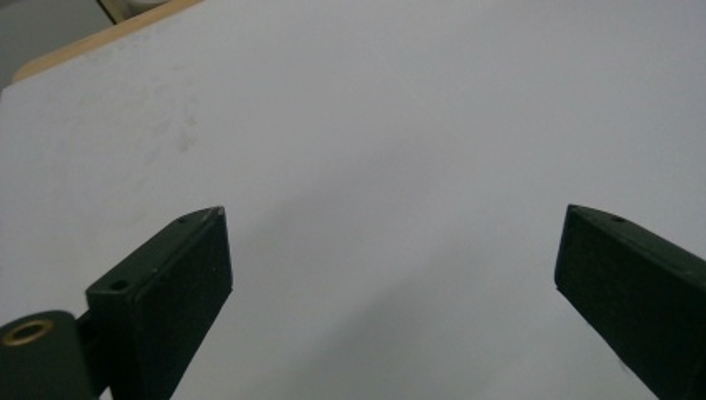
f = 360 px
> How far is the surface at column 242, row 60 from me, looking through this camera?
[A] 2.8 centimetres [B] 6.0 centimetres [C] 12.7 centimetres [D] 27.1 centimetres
D
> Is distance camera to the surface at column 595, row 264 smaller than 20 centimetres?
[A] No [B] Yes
B
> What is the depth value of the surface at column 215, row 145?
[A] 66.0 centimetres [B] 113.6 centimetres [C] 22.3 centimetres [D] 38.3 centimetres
C
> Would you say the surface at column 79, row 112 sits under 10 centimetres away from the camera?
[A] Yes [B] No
B
